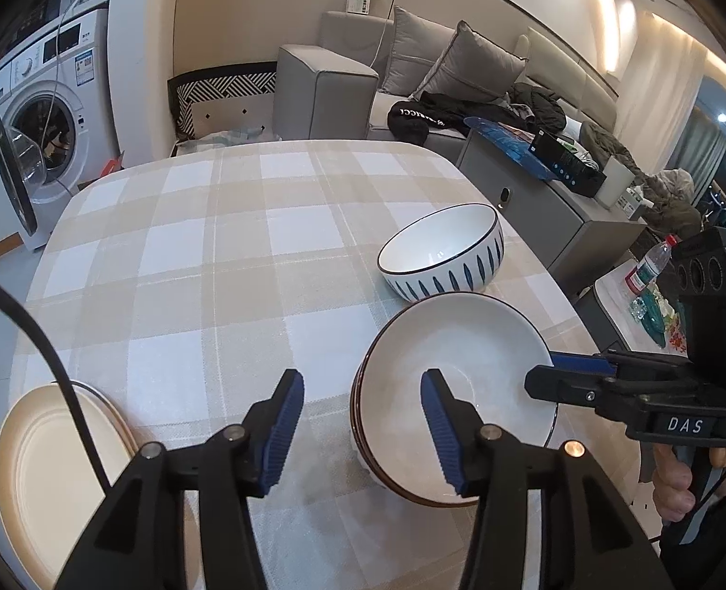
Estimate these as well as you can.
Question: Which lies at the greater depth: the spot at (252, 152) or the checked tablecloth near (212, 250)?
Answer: spot at (252, 152)

